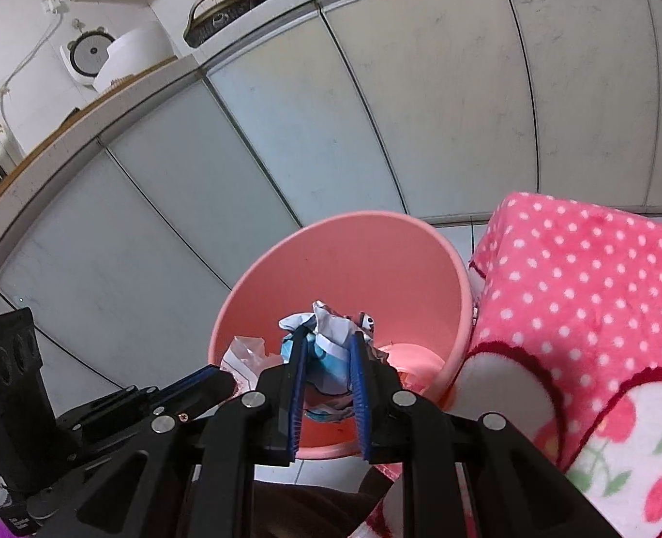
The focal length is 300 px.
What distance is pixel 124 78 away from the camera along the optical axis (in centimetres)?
47.7

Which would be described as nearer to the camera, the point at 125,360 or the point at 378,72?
the point at 125,360

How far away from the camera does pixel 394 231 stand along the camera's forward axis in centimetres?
26.4

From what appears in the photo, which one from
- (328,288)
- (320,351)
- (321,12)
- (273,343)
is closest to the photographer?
(320,351)

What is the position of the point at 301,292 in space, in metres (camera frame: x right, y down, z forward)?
(-0.033, 0.026, 0.328)

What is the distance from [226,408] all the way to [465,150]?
2.441 feet

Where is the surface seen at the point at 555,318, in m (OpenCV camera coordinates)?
(0.138, 0.031, 0.143)

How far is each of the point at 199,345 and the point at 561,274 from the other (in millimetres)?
717

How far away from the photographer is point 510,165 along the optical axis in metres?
0.616

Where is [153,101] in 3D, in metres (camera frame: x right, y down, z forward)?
(-0.413, -0.389, 0.523)

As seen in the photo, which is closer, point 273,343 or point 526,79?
point 273,343

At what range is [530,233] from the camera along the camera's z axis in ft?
0.589

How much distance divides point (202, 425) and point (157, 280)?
60.6cm

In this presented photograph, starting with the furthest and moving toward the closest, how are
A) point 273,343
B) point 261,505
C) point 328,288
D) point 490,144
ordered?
point 490,144, point 328,288, point 273,343, point 261,505

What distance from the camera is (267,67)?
1.959 feet

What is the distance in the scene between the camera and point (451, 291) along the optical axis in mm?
206

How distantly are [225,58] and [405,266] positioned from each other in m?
0.712

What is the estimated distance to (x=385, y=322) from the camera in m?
0.373

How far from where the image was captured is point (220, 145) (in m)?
0.722

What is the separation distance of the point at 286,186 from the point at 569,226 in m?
0.845

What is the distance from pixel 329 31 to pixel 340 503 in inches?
33.37

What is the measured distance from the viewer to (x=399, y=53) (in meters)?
0.500

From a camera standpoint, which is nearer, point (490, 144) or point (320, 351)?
point (320, 351)
